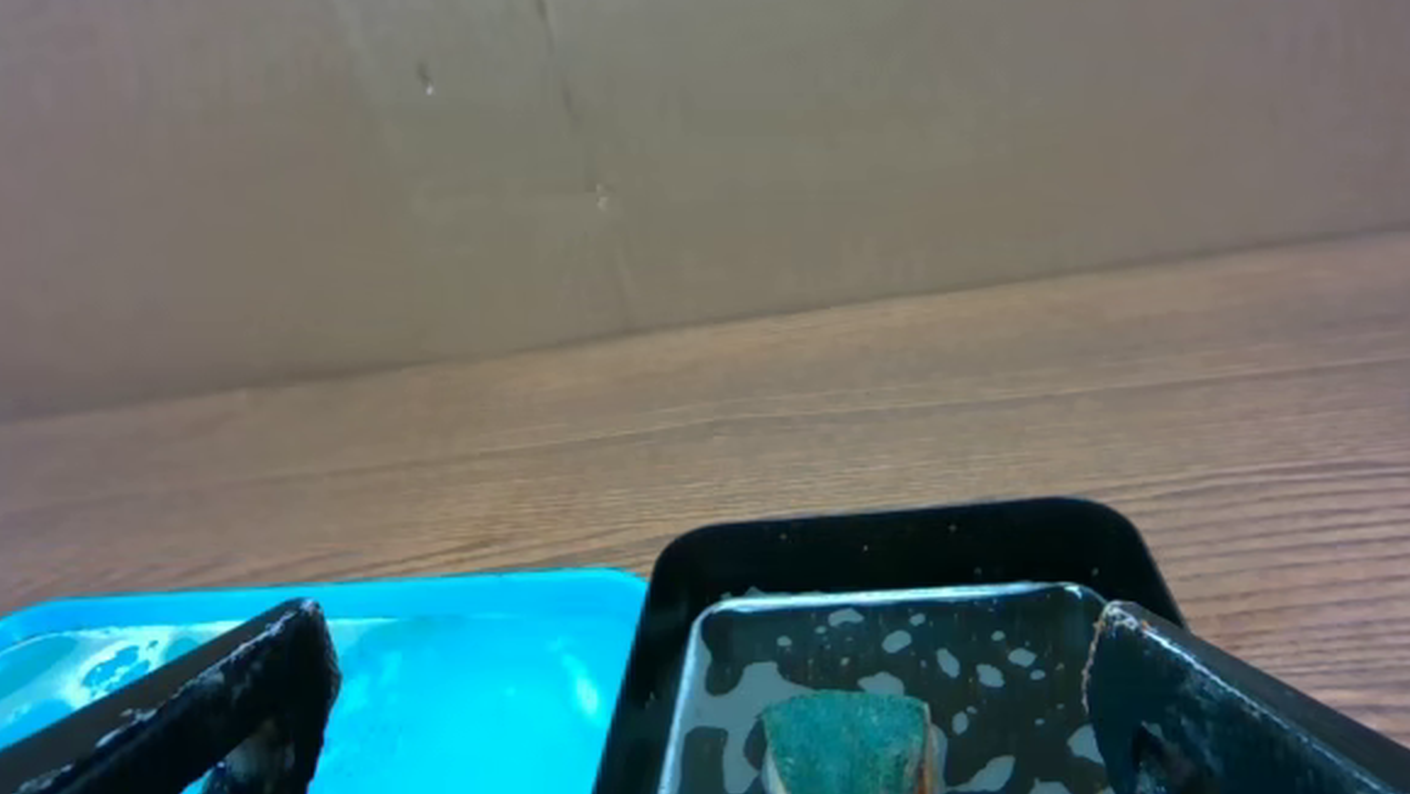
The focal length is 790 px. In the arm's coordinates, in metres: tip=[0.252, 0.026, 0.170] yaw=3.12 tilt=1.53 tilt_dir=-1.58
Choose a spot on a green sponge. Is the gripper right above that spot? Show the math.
Green sponge: at (851, 746)
Where the gripper would land: below the image
Error right in the image: about 0.015 m
Error up in the image: about 0.093 m
Image right, in the arm's axes = (cos(yaw), sin(yaw)) = (cos(3.12), sin(3.12)) = (-1.000, 0.022)
Image up, in the arm's axes = (-sin(yaw), cos(yaw)) = (-0.022, -1.000)
Move = error right * image right + error up * image up = 0.015 * (-1.000, 0.022) + 0.093 * (-0.022, -1.000) = (-0.017, -0.093) m
New position = tip + move = (0.252, 0.026) + (-0.017, -0.093) = (0.235, -0.067) m
Distance to move = sqrt((-0.017)^2 + (-0.093)^2) = 0.095 m
Lined up (within 0.02 m)? 0.095 >= 0.02, so no
